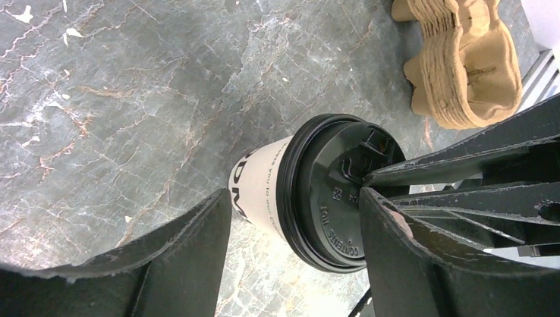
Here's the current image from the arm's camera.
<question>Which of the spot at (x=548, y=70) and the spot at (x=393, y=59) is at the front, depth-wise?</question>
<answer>The spot at (x=393, y=59).</answer>
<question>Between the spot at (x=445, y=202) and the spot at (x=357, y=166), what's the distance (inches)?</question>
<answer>1.9 inches.</answer>
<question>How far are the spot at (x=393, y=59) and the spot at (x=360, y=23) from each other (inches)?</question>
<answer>2.3 inches.</answer>
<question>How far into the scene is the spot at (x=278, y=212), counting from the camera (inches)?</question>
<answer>6.6 inches.</answer>
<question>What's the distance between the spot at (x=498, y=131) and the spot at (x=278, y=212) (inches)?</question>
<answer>4.4 inches.</answer>
